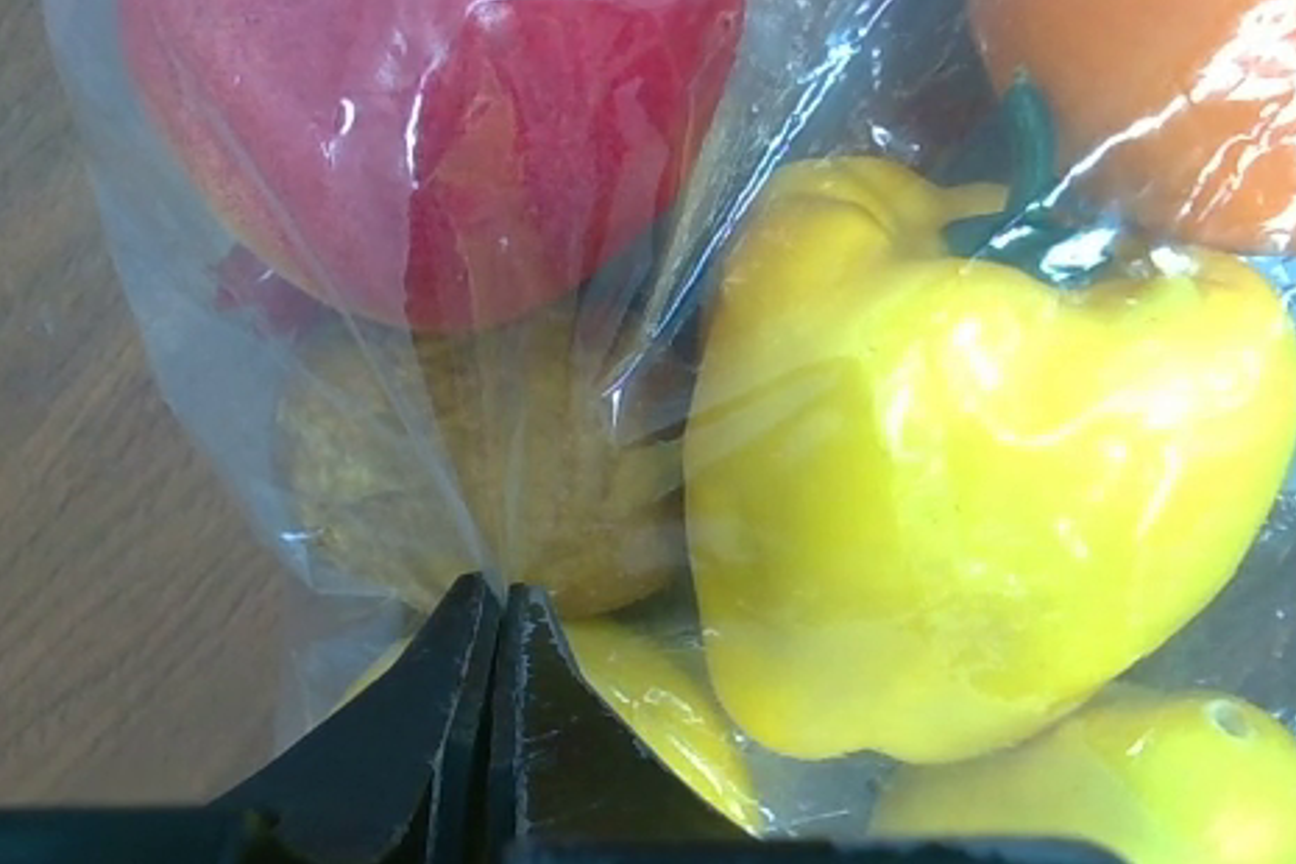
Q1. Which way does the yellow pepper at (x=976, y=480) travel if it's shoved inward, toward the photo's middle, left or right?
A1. left

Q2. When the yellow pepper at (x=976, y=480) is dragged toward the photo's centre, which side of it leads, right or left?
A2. left

